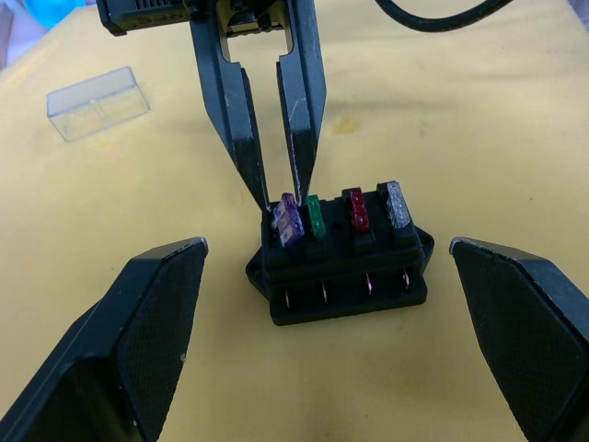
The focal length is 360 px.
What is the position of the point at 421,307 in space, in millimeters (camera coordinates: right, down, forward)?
(51, 35, 147)

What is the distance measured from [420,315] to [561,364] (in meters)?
0.085

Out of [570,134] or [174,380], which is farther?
[570,134]

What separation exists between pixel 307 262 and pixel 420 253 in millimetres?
42

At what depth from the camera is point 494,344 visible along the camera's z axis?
3.23 inches

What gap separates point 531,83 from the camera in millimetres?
224

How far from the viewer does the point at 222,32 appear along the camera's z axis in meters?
0.133

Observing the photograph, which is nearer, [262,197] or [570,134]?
[262,197]

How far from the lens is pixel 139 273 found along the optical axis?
0.073m

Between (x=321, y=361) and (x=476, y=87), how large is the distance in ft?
0.646

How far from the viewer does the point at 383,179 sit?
0.632 feet

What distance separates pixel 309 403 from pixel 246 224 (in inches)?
3.51

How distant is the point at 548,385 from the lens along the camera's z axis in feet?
0.211

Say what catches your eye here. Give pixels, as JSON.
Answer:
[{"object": "clear cover", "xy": [97, 102]}]

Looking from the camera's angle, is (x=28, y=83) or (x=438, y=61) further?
(x=28, y=83)

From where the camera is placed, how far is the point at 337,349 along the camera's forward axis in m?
0.141

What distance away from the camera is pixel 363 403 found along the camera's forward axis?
0.125m

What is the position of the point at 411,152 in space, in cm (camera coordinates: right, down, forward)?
(6.5, -3.7, 20.2)
